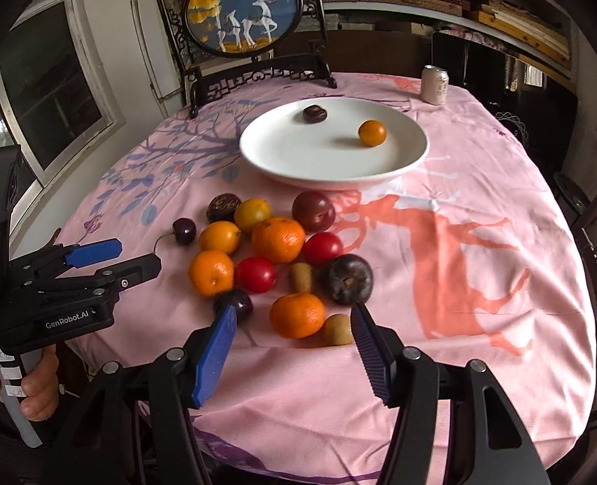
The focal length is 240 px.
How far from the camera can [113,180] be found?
38.7cm

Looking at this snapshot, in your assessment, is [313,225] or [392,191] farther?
[392,191]

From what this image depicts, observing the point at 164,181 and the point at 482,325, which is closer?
the point at 482,325

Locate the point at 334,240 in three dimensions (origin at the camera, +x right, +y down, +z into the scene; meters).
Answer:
(0.029, -0.002, 0.191)

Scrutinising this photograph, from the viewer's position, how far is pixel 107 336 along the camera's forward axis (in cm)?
16.1

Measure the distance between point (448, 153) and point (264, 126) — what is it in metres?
0.285

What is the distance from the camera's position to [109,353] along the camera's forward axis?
0.150 metres

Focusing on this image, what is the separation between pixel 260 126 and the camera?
0.339 m

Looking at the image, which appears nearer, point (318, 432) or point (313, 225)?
point (318, 432)

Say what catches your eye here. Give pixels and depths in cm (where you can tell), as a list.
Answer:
- white plate [282,167]
- dark plum [349,278]: 16.9 cm
- dark wrinkled fruit [314,113]: 35.0 cm
- drink can [434,85]: 38.4 cm
- stemmed cherry [183,230]: 22.8 cm
- small orange fruit [372,133]: 28.8 cm

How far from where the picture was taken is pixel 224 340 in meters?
0.096

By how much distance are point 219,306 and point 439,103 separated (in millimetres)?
584

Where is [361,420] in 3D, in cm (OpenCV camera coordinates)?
(4.0, 11.1, 11.6)

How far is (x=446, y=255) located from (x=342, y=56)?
1225 millimetres

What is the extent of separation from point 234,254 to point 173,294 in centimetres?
7.1

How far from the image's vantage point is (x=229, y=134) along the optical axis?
0.400 metres

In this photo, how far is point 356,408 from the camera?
12.3 centimetres

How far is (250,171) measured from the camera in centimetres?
30.9
